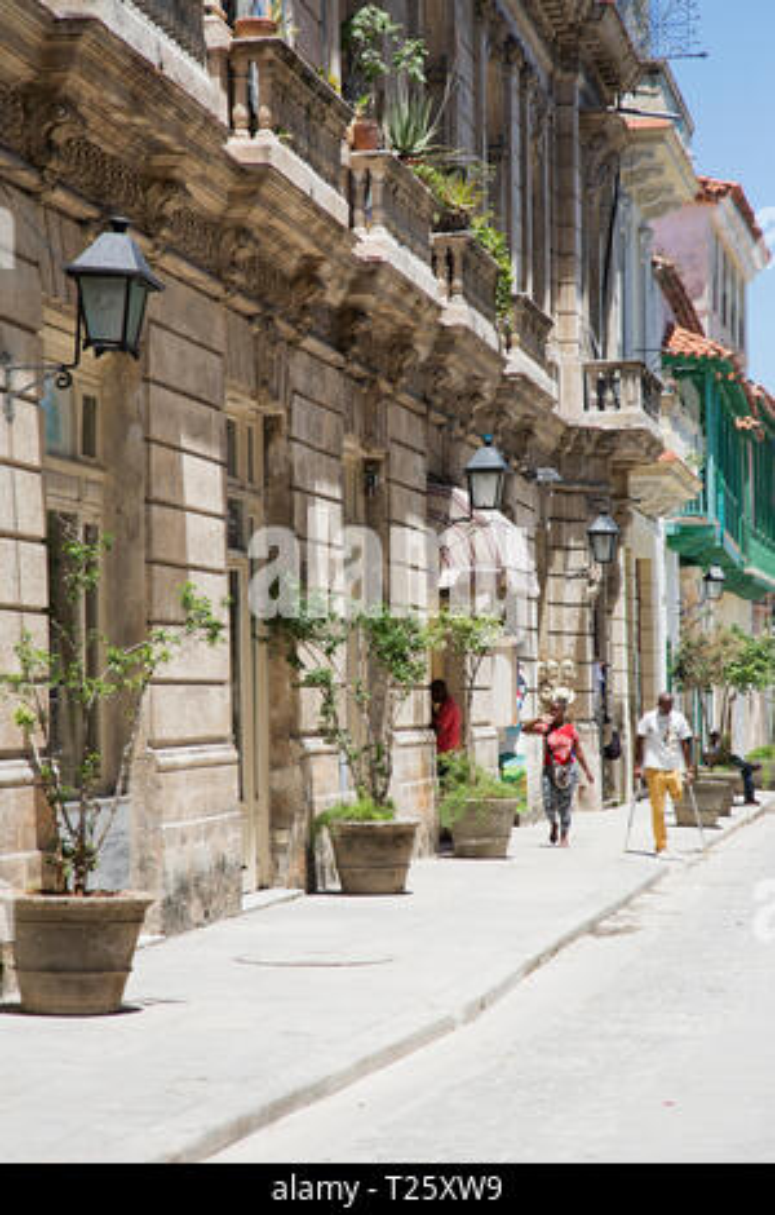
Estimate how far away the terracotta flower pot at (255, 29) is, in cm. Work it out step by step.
Edges: (234, 29), (277, 27)
Physical size ≈ 32.2 cm
Size in pixels = √((277 − 234)² + (29 − 27)²) = 43 px
Focal length ≈ 2230 px
Depth = focal length × physical size ÷ size in pixels = 2230 × 32.2 ÷ 43 = 1669.9 cm
